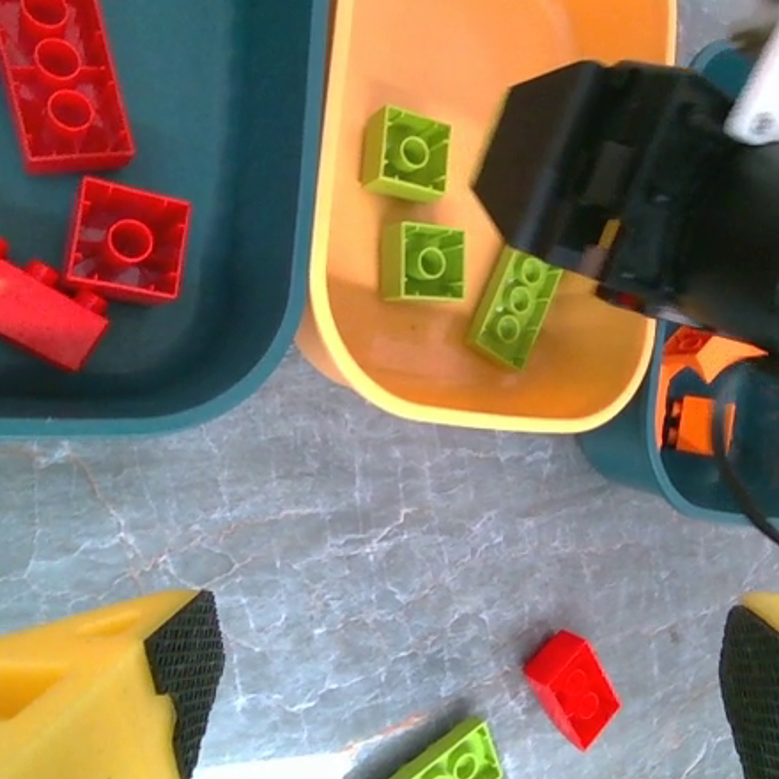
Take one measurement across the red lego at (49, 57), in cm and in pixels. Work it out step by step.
Real size: about 3.3 cm
Edge pixels: (0, 70), (106, 44)
Apparent size = sqrt((106 - 0)^2 + (70 - 44)^2) = 109 px
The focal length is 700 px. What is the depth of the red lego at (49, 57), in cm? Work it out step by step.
Depth = focal length * real size / apparent size = 700 * 3.3 / 109 = 21.2 cm
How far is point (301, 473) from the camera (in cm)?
29.0
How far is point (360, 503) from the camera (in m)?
0.304
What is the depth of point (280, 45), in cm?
24.6
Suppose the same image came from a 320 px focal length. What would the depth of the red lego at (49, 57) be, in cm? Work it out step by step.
Depth = focal length * real size / apparent size = 320 * 3.3 / 109 = 9.7 cm
